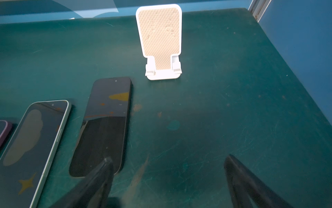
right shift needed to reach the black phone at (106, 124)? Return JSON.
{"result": false}
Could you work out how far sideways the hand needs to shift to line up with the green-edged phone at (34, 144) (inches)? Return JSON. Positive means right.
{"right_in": -7.7}
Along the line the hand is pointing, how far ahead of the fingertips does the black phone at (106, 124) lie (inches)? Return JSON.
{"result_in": 3.3}
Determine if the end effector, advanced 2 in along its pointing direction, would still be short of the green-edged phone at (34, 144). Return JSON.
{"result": true}
